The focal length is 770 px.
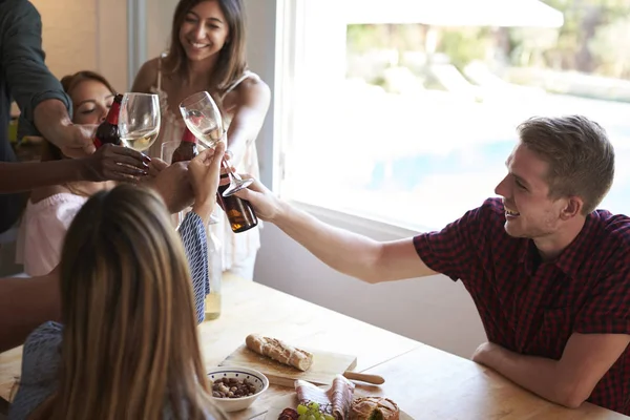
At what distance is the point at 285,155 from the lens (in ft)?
10.9

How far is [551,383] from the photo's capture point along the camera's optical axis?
157 centimetres

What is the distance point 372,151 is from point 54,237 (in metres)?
1.34

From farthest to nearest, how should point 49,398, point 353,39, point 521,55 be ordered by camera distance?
point 353,39
point 521,55
point 49,398

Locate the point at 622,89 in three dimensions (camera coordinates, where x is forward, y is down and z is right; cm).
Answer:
(247, -39, 98)

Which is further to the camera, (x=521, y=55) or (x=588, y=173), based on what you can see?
(x=521, y=55)

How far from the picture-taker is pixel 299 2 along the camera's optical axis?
127 inches

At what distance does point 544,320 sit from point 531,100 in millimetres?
1179

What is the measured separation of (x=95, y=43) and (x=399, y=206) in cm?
183

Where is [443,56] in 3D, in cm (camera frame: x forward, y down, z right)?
(291, -58, 49)

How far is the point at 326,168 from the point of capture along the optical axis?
343 centimetres

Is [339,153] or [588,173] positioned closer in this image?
[588,173]

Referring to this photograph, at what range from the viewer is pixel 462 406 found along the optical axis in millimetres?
1524

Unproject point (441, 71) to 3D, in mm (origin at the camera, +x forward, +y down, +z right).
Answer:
(2932, -526, 482)

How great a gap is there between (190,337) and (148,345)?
0.22ft

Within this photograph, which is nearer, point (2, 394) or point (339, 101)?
point (2, 394)

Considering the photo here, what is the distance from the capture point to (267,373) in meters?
1.57

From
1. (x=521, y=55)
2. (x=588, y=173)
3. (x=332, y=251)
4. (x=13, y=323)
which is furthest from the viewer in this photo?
(x=521, y=55)

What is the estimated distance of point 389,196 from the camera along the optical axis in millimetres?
3166

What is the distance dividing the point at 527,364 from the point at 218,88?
150 centimetres

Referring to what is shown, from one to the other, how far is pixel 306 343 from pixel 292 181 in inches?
65.8

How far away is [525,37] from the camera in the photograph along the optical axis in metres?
2.67

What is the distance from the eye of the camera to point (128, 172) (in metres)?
1.66
